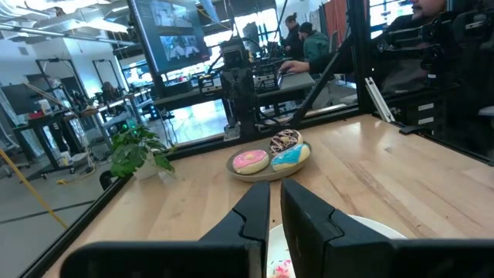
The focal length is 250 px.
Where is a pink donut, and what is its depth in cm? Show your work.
Location: (251, 161)
Edges: (233, 167), (268, 156)
Size in the image = √((268 - 233)² + (167 - 156)²) = 37 px
True size ≈ 7.9 cm
Depth = focal length · true size / size in the image = 250 · 7.9 / 37 = 53.4 cm
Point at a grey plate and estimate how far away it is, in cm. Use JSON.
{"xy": [266, 174], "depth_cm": 48.5}
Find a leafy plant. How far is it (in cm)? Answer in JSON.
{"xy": [136, 142], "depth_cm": 64.3}
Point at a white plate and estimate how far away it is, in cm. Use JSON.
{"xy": [280, 267], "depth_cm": 29.2}
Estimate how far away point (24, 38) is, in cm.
373.4
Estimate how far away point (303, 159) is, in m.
0.489
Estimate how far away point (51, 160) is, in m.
3.298
